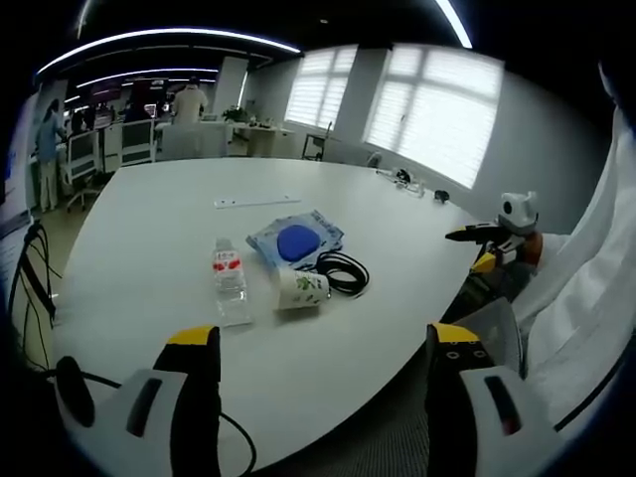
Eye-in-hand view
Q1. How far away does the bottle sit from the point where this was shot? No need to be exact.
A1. 31 cm

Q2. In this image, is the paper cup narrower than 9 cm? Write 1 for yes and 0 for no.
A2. 1

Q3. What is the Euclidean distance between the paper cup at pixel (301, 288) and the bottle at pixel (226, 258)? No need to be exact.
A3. 13 cm

